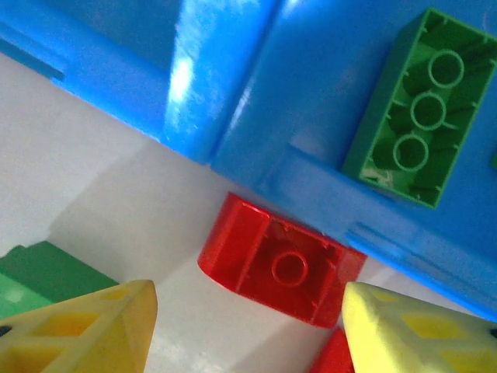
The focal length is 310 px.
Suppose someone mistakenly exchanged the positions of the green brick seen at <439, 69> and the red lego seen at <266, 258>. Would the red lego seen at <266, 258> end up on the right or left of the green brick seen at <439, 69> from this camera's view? right
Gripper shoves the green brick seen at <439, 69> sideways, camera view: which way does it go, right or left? right
